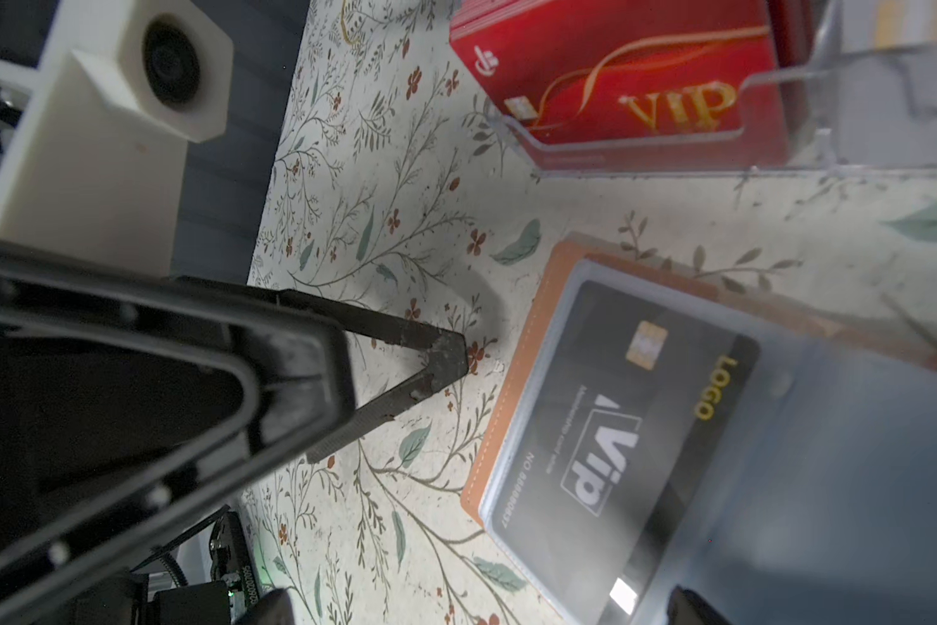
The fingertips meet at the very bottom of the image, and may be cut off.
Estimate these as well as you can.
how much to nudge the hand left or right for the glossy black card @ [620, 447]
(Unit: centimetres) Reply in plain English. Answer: Looks like 4.0 centimetres right.
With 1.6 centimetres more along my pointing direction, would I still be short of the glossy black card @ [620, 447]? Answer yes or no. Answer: yes
